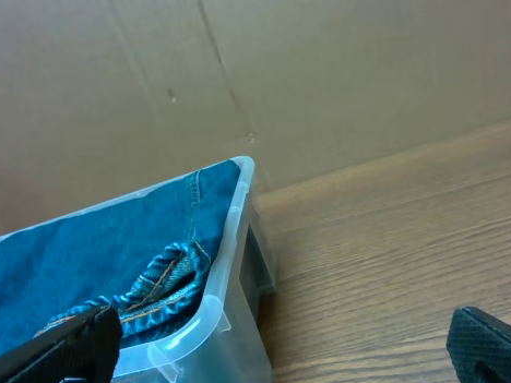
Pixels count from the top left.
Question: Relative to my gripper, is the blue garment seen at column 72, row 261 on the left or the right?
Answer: Left!

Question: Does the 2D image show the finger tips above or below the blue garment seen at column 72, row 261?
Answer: In the 2D image, the finger tips are below the blue garment seen at column 72, row 261.

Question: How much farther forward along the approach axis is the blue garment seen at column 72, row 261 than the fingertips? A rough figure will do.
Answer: I'd say 9 in.

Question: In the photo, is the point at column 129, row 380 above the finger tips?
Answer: No.

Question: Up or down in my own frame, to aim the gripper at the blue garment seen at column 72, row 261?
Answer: In gripper coordinates, the vertical direction toward the blue garment seen at column 72, row 261 is down.

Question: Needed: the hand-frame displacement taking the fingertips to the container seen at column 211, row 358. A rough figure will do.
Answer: I'd say 2 in left, 4 in down and 3 in forward.

